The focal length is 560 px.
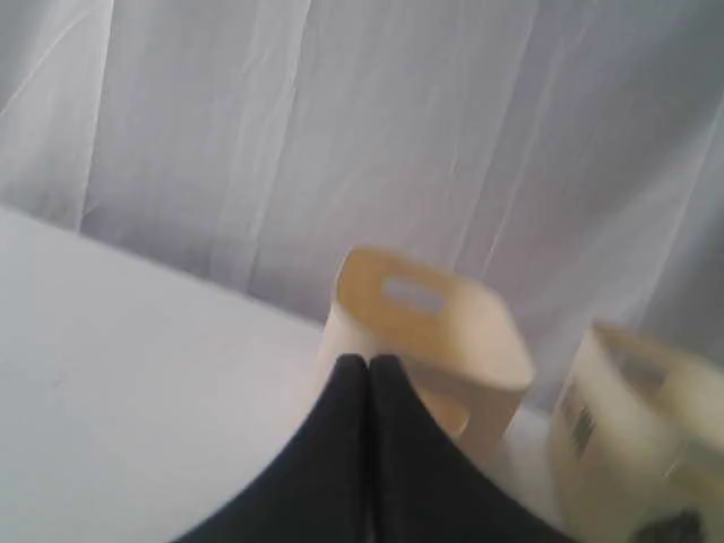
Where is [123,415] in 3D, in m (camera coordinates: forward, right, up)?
(0.471, -0.198, -0.142)

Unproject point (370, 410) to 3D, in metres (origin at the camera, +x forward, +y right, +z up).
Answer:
(0.092, 0.002, -0.027)

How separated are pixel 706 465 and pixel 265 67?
629 millimetres

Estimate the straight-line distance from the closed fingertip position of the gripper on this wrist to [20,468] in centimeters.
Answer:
37.1

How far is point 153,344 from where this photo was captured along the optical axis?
0.589 meters

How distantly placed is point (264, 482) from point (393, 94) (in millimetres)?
679

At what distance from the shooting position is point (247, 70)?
2.388ft

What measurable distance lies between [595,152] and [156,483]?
603mm

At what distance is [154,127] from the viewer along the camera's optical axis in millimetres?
759

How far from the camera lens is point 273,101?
2.405 ft

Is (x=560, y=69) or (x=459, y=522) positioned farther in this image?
(x=560, y=69)

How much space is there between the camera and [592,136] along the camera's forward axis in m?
0.694

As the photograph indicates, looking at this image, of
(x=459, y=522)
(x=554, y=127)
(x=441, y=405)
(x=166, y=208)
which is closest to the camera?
(x=459, y=522)

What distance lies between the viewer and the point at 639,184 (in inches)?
27.71

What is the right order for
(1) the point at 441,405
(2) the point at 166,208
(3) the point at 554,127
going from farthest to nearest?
1. (2) the point at 166,208
2. (3) the point at 554,127
3. (1) the point at 441,405

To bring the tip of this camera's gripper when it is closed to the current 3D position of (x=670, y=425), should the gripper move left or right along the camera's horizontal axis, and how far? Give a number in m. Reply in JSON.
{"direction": "right", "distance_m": 0.241}

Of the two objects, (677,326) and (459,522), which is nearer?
(459,522)

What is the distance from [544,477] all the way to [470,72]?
1.583ft

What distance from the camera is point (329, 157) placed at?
2.434 ft

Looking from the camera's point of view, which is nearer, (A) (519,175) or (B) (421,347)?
(B) (421,347)

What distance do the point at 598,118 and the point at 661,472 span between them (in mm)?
419

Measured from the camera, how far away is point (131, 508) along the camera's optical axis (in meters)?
0.387

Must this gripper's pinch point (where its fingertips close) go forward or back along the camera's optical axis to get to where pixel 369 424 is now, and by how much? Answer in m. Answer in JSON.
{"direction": "back", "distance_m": 0.028}

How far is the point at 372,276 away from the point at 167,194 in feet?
1.126

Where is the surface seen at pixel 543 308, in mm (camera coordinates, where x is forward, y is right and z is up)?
(756, 248, -84)

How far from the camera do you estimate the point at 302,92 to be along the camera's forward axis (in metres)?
0.726

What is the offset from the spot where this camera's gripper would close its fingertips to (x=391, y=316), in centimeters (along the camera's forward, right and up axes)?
(51.4, 3.5, -4.8)
